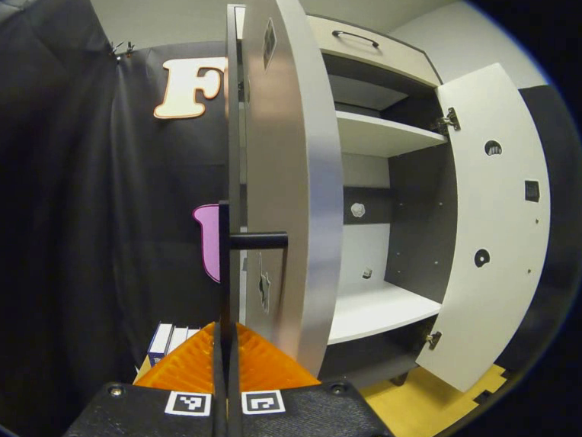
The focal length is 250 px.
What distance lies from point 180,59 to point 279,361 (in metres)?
0.992

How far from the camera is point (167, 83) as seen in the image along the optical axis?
648mm

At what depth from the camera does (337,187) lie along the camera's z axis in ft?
0.331

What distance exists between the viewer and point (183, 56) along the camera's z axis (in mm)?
662

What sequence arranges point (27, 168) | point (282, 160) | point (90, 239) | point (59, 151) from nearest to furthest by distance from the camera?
1. point (282, 160)
2. point (27, 168)
3. point (59, 151)
4. point (90, 239)

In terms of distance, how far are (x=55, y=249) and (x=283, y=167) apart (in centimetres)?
54.7

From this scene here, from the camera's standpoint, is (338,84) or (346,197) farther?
(346,197)

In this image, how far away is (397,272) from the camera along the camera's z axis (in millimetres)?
714

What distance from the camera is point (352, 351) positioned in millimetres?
643

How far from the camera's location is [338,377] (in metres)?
0.520

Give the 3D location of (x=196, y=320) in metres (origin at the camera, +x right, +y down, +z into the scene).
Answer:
(-0.319, 0.428, 0.767)

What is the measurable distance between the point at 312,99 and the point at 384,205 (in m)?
0.708

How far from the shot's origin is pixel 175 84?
65.5 centimetres

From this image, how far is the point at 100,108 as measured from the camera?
0.531 metres

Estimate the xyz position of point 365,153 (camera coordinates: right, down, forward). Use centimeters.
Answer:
(23.1, -21.2, 68.6)

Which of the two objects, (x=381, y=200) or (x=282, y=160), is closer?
(x=282, y=160)

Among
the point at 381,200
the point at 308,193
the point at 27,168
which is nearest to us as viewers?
the point at 308,193

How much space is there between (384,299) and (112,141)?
39.74 inches

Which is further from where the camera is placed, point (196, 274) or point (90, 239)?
point (196, 274)

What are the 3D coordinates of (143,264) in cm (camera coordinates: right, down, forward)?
(-48.5, 18.0, 69.5)

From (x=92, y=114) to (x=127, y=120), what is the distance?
16.0 cm

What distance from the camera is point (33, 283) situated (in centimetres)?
24.4

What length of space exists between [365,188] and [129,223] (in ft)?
2.503
